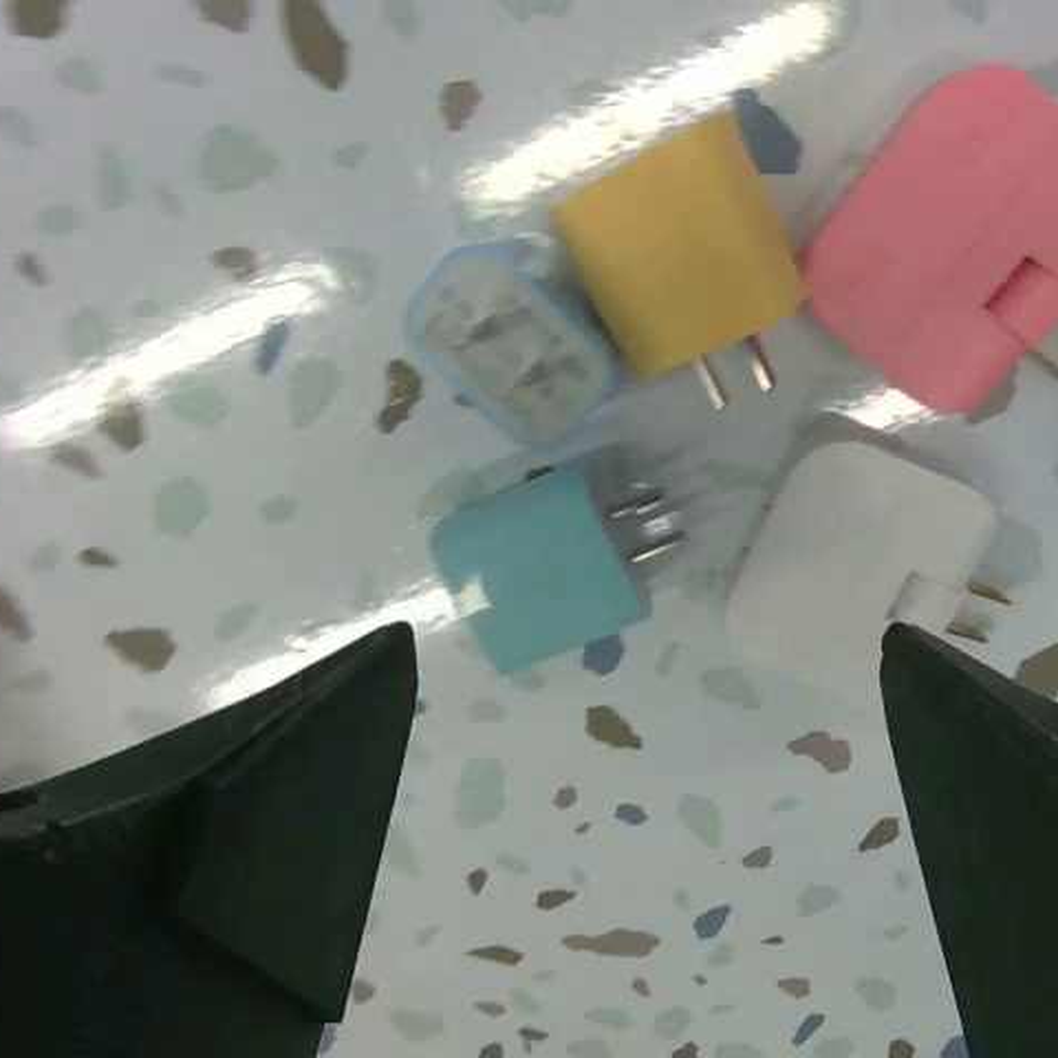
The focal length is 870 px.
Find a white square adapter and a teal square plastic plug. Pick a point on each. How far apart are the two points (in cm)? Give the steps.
White square adapter: pixel (858, 563), depth ≈ 21.6 cm
Teal square plastic plug: pixel (538, 578), depth ≈ 20.8 cm
Gap across the image ≈ 7.9 cm
Depth gap = 21.6 - 20.8 = 0.8 cm
Straight-line distance = √(gap across the image² + depth gap²) = √(7.9² + 0.8²) = 7.9 cm
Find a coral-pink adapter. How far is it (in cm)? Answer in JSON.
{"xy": [968, 221], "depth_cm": 18.7}
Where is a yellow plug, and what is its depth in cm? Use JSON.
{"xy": [677, 247], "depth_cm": 17.8}
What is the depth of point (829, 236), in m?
0.189
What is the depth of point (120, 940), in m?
0.067
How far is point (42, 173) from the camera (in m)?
0.202
